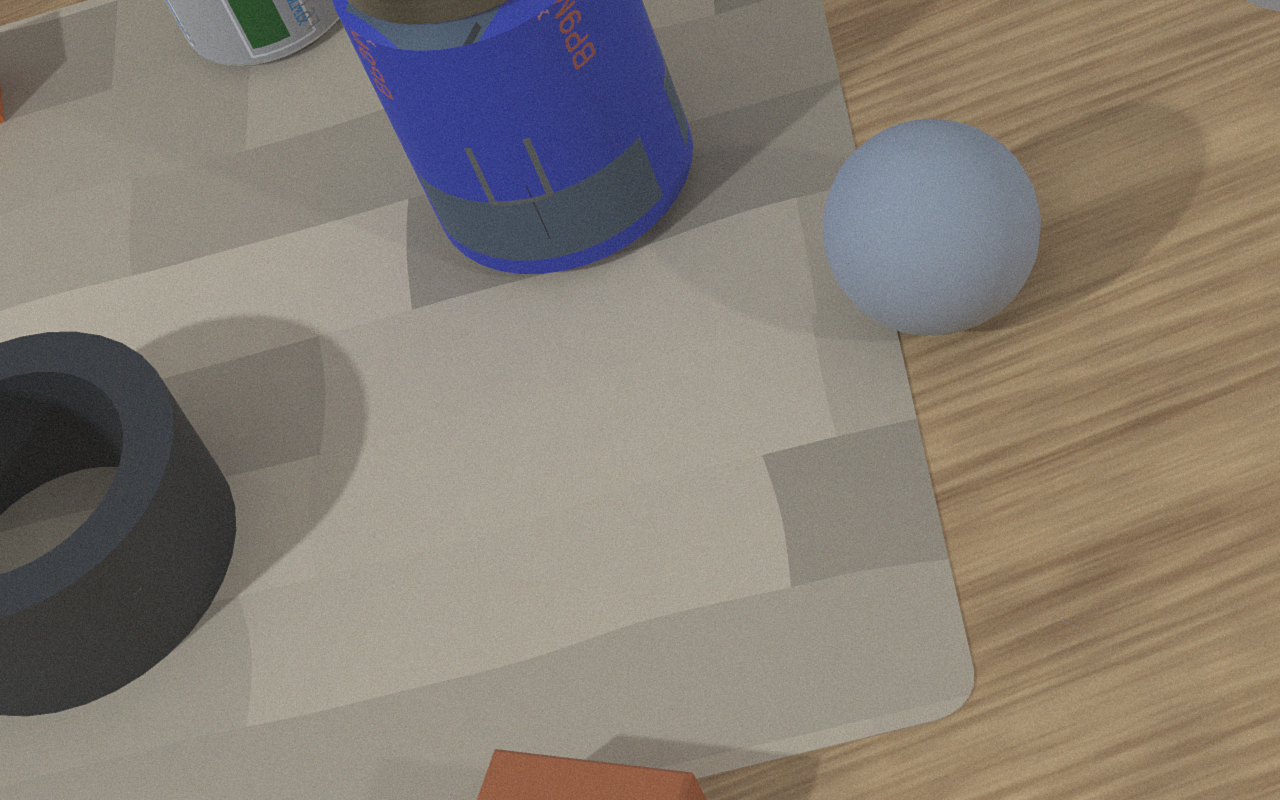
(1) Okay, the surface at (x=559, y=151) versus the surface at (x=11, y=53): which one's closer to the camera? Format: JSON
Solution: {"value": "surface at (x=559, y=151)"}
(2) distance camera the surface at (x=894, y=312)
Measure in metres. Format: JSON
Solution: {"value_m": 0.763}
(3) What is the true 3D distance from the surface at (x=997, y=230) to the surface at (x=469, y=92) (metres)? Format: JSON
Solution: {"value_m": 0.158}
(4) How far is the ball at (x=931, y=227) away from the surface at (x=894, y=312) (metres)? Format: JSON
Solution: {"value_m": 0.030}
